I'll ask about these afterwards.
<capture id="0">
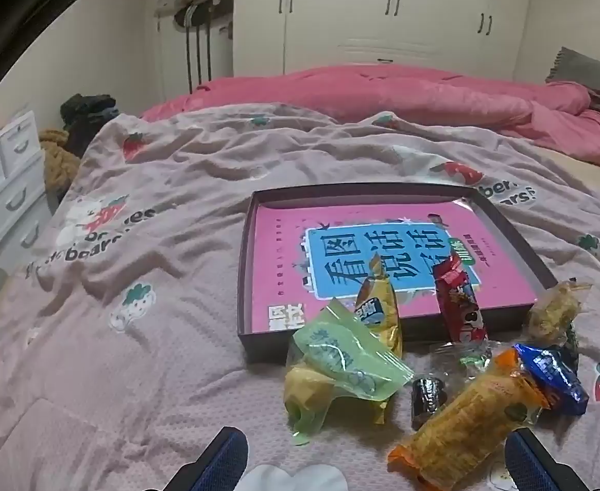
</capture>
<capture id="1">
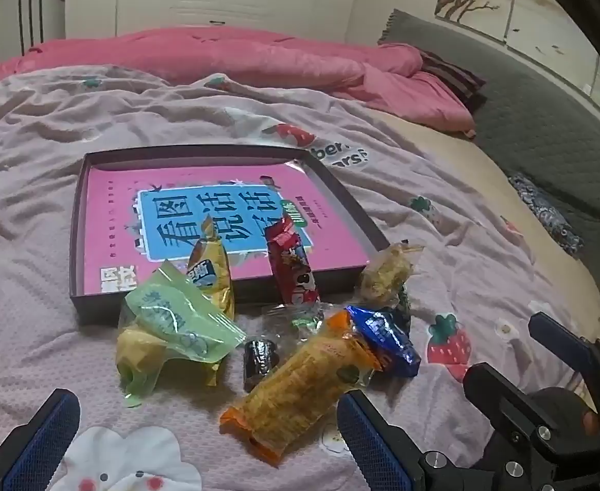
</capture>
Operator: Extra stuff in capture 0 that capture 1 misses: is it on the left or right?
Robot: Left.
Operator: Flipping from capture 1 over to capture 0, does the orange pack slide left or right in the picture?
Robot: Right.
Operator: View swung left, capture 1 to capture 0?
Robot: Yes.
